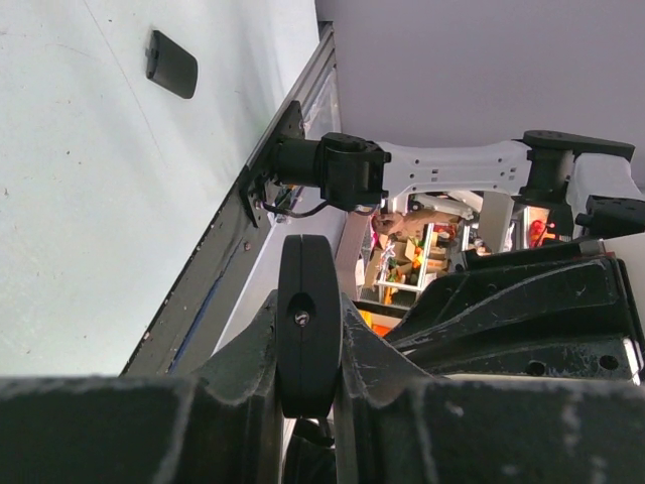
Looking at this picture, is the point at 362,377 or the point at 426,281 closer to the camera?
the point at 362,377

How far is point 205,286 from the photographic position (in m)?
0.467

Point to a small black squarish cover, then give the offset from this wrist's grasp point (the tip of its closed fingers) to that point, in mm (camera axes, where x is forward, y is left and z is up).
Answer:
(171, 64), offset (207, 121, 167)

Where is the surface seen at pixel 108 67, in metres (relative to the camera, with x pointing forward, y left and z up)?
(0.301, 0.151, 0.123)

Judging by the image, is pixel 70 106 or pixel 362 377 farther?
pixel 70 106

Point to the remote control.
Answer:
[307, 323]

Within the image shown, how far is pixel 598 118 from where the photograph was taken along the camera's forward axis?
733 millimetres

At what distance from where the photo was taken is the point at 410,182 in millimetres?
539

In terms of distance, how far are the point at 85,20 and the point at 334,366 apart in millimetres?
299

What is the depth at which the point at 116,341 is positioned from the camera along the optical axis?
348 millimetres

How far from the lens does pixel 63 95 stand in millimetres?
271

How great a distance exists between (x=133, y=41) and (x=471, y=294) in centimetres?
29.9

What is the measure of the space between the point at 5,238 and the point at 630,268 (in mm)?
341

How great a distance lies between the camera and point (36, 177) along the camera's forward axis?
260 millimetres

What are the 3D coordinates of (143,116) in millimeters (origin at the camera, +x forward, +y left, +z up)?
(342, 143, 100)

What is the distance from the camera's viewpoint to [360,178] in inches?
20.76

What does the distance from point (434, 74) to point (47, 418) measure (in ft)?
2.675

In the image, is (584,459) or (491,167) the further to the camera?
(491,167)

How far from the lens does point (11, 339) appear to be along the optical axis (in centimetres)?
25.9
